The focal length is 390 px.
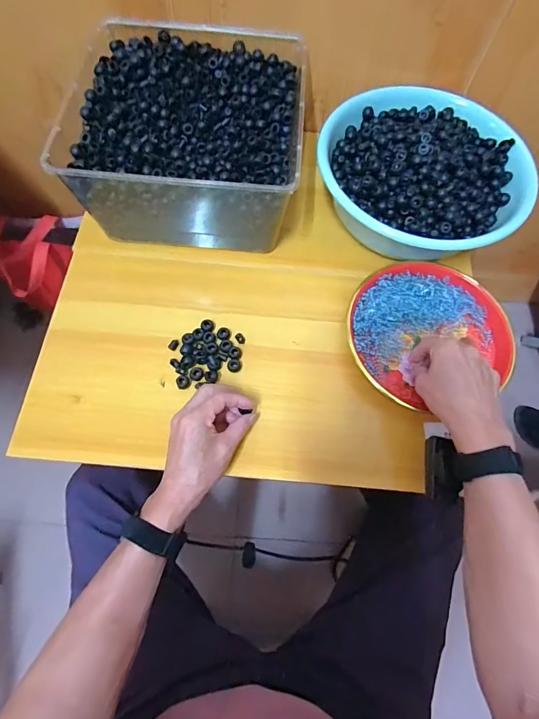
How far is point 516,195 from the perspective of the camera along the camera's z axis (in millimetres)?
527

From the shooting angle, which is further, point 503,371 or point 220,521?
point 220,521

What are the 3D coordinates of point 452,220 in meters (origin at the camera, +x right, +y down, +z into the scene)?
(0.242, -0.183, 0.509)

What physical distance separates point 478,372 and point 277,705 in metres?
0.388

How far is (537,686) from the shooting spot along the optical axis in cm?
28.6

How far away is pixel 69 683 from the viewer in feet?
0.979

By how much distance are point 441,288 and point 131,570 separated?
1.641 ft

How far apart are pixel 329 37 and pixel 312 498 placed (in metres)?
0.836

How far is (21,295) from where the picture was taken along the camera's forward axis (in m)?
0.797

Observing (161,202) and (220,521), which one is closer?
(161,202)

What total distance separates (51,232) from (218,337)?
527 millimetres

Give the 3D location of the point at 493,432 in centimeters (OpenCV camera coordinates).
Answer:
(21.8, 7.1, 37.5)

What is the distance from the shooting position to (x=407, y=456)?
1.500ft

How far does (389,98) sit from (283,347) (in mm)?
393

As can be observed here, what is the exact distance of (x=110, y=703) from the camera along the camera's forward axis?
313 mm

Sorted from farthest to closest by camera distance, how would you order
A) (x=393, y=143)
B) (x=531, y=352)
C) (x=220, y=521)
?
(x=531, y=352) > (x=220, y=521) > (x=393, y=143)

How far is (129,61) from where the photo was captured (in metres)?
0.495

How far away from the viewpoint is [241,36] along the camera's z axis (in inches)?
20.37

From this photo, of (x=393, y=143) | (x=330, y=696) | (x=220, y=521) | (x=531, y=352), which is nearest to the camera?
(x=330, y=696)

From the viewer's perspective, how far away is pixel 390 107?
1.853 ft

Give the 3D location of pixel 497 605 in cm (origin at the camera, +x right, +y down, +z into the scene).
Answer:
(19.3, 20.8, 32.6)

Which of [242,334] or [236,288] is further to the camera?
[236,288]

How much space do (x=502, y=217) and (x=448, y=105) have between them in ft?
0.611
